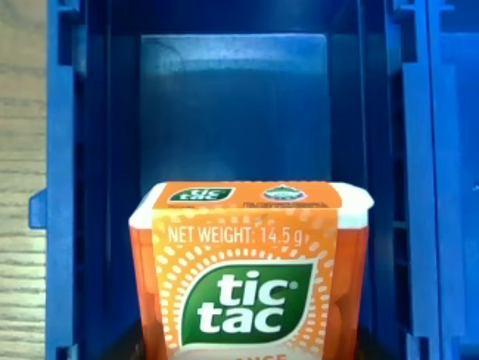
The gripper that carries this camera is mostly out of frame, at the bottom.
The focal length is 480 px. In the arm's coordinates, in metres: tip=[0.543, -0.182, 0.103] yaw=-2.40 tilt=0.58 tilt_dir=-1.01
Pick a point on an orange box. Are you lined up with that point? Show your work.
Orange box: at (248, 247)
Spot straight below the gripper: (241, 350)
Offset right in the picture ≈ -0.002 m
Offset up in the picture ≈ 0.022 m
Picture right, in the arm's axes = (cos(yaw), sin(yaw)) = (cos(-2.40), sin(-2.40)) = (-0.737, -0.675)
Picture up, in the arm's axes = (-sin(yaw), cos(yaw)) = (0.675, -0.737)
Move = offset right × picture right + offset up × picture up = -0.002 × (-0.737, -0.675) + 0.022 × (0.675, -0.737) = (0.016, -0.015) m
Target = tip + move = (0.543, -0.182) + (0.016, -0.015) = (0.559, -0.197) m
Distance to move = √(0.016² + (-0.015)²) = 0.022 m
Lined up (within 0.02 m)? 0.022 ≥ 0.02, so no
